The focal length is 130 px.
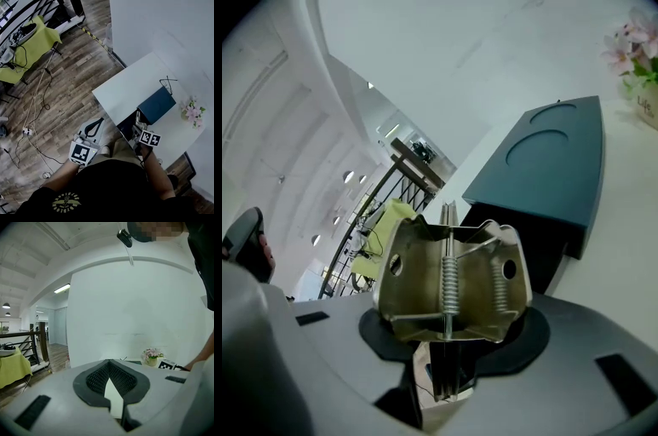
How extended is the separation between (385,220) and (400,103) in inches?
47.40

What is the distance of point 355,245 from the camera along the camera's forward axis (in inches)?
55.76

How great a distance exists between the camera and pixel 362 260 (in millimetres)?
1484

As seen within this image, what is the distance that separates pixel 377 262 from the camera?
1.525m

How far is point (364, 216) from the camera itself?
1526 millimetres

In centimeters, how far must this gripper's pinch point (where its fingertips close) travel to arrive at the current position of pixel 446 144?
96.4

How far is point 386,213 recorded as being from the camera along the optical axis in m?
1.506

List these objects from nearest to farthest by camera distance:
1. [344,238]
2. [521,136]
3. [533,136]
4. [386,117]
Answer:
1. [533,136]
2. [521,136]
3. [344,238]
4. [386,117]

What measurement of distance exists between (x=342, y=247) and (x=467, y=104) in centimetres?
255.1

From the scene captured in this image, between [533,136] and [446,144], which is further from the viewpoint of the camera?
[446,144]

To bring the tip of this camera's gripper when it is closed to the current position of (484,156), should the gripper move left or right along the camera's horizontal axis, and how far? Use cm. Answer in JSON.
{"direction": "right", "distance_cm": 14.3}

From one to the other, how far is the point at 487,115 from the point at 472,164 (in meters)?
0.257

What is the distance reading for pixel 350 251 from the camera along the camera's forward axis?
144.9cm

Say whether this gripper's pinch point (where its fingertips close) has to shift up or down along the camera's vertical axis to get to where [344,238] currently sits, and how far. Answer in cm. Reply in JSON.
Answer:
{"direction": "down", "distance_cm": 29.7}

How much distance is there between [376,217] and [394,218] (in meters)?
0.218

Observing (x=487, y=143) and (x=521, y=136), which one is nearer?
(x=521, y=136)

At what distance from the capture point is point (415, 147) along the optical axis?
5409mm

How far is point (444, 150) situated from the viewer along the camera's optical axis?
98.6 centimetres

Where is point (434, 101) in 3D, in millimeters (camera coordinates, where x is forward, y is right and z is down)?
(548, -46, -618)

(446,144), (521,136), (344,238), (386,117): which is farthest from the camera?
(386,117)

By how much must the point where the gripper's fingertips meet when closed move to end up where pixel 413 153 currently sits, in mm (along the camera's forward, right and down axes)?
(1883, -464, -1109)

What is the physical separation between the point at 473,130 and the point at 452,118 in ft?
0.457

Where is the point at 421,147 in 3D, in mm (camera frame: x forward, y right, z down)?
(5455, -891, -3244)

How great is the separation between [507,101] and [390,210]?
1487mm

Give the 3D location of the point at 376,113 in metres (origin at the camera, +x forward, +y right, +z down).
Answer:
(3.134, -2.026, -3.158)

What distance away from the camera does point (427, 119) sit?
731mm
